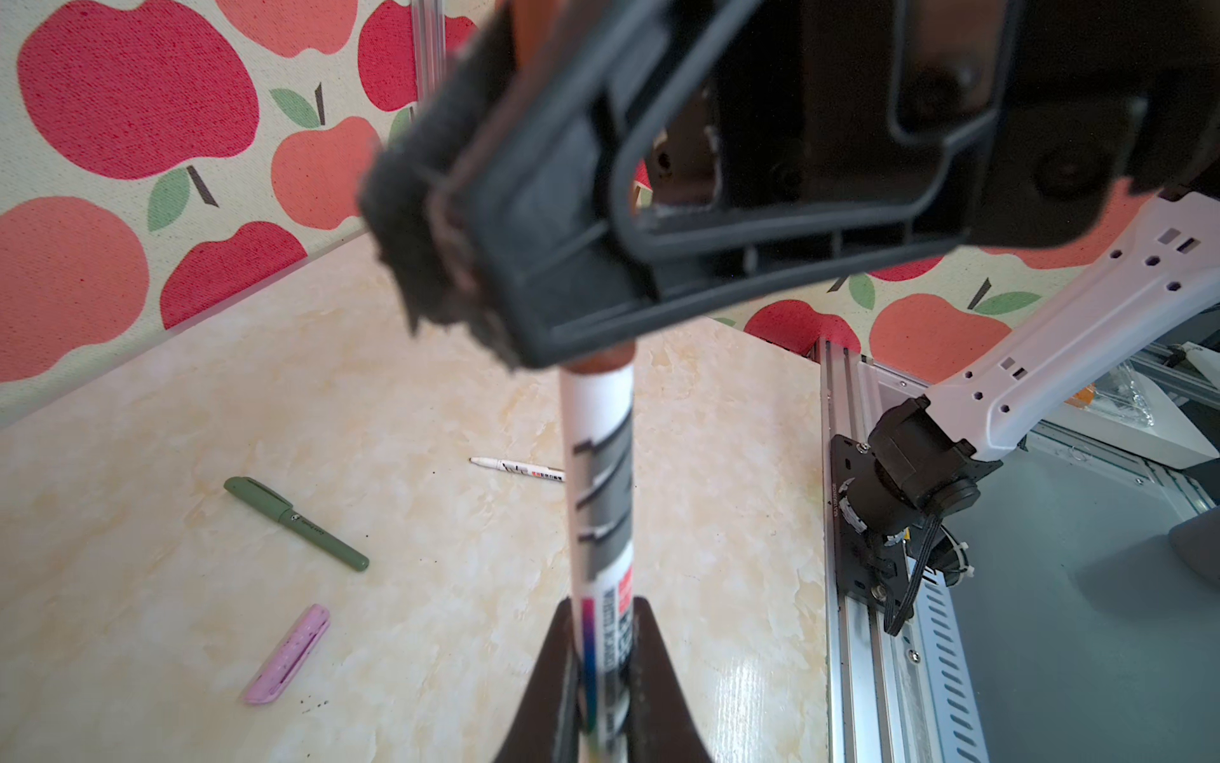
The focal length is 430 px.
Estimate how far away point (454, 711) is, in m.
0.294
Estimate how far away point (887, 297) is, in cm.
63.9
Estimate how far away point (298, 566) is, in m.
0.333
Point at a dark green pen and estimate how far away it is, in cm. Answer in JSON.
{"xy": [248, 488], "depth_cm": 35.3}
